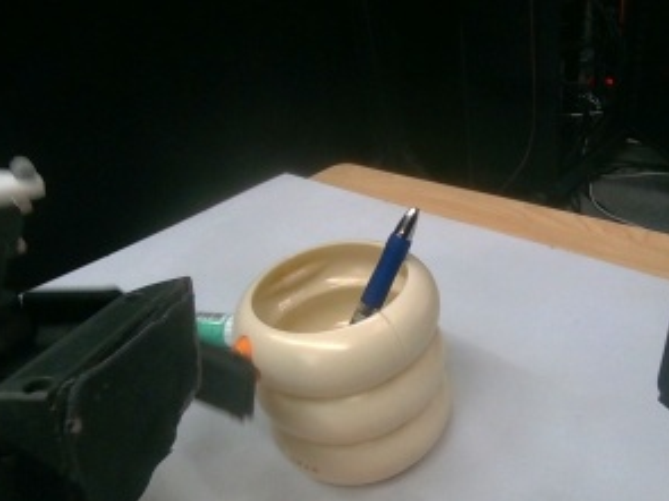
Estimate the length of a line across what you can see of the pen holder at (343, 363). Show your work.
Actual size ≈ 12.6 cm
Edge pixels: (311, 250), (398, 471)
Apparent size = √((398 − 311)² + (471 − 250)²) = 238 px
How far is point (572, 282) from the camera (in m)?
0.37
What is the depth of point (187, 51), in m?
1.05
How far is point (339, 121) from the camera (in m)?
1.50
